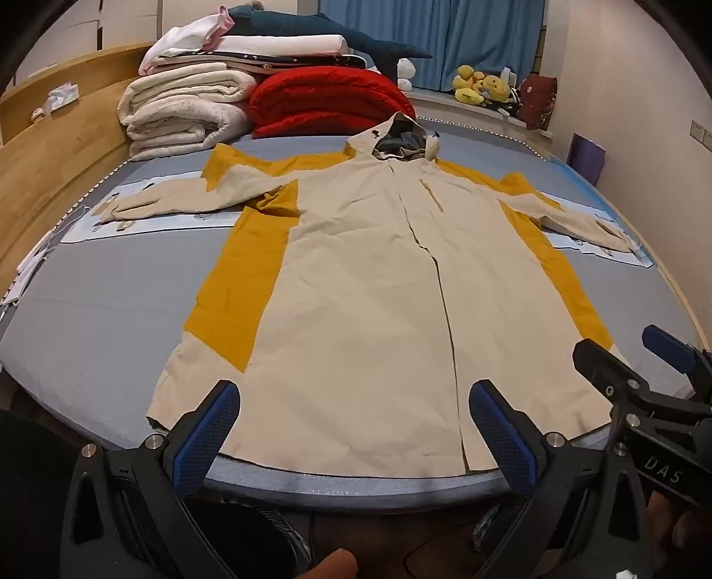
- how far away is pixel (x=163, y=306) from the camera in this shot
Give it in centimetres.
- 30.7 centimeters
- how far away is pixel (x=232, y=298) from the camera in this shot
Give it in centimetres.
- 30.6 centimeters
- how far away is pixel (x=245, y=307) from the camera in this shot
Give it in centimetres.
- 30.0 centimeters
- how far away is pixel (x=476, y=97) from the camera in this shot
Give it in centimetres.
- 102.3 centimeters
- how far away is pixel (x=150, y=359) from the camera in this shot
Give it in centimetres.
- 25.3 centimeters
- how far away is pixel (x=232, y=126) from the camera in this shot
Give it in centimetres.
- 72.0 centimeters
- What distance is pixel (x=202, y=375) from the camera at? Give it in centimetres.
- 23.9 centimeters
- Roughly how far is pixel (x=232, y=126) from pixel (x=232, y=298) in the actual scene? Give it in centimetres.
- 77.2 centimeters
